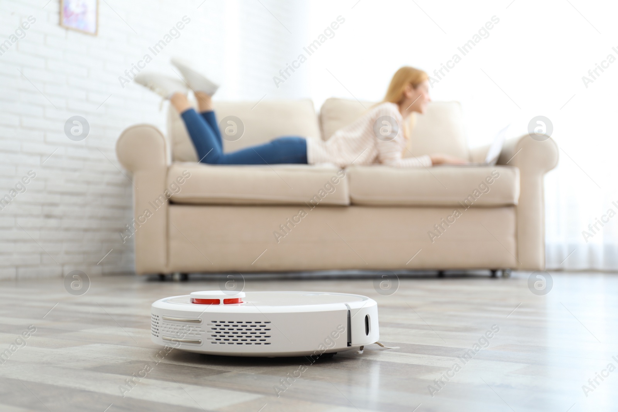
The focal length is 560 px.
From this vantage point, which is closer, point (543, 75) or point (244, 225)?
point (244, 225)

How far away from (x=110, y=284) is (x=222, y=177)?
2.17 feet

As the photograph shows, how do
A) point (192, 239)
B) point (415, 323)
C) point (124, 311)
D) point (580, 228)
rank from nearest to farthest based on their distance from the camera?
point (415, 323) → point (124, 311) → point (192, 239) → point (580, 228)

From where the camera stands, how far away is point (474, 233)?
8.75ft

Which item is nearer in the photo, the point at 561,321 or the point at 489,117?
the point at 561,321

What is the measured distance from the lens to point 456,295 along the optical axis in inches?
73.0

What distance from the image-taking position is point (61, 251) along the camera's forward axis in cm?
301

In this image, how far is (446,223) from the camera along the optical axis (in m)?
2.66

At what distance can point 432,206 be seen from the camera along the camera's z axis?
2.67 m

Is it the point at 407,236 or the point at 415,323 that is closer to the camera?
the point at 415,323

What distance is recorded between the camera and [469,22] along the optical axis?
12.5 ft

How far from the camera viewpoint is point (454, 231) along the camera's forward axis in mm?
2660

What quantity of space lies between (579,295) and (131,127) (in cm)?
197

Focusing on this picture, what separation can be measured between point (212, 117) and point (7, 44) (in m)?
1.06

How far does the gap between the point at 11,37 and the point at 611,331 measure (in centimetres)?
291

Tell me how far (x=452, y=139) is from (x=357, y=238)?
48.0 inches

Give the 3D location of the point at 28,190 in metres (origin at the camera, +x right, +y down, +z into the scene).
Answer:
(-1.43, -0.08, 2.88)

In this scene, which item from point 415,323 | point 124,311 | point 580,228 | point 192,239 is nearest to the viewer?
point 415,323

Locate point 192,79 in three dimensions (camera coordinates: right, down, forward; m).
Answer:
(-0.60, -0.65, 2.88)

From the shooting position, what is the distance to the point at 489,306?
154 cm

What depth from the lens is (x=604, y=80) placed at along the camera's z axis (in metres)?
3.31

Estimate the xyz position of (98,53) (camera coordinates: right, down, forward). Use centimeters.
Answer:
(-121, -88, 324)

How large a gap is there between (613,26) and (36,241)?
3.44m
